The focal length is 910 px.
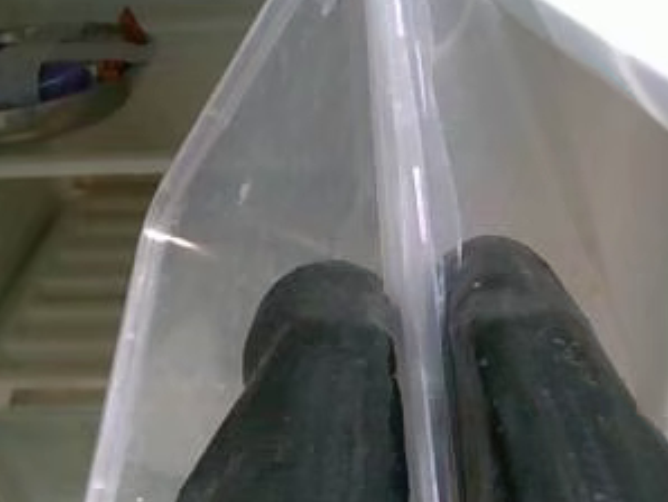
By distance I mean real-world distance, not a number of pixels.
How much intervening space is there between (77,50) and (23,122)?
0.07m

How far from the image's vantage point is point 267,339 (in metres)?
0.08

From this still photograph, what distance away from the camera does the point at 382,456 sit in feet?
0.22

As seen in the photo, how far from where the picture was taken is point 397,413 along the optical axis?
72 mm

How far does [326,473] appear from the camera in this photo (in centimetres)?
6.3

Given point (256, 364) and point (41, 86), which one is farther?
point (41, 86)

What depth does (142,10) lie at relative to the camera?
701 mm

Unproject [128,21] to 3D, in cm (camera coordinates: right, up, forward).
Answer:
(-13.1, 14.6, 57.9)

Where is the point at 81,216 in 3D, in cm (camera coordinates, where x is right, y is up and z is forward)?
(-20.6, 2.9, 74.8)

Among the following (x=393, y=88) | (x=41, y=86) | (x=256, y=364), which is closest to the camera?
(x=256, y=364)

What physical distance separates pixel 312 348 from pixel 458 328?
1.5cm

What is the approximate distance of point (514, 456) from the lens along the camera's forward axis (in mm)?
64

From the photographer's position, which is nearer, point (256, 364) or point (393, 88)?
point (256, 364)

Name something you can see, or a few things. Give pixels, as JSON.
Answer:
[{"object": "door bin", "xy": [303, 216]}]

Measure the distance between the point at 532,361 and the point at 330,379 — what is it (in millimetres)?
16

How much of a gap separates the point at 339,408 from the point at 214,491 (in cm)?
1.1

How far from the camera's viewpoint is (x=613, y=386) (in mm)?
69

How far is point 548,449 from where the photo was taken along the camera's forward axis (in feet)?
0.21
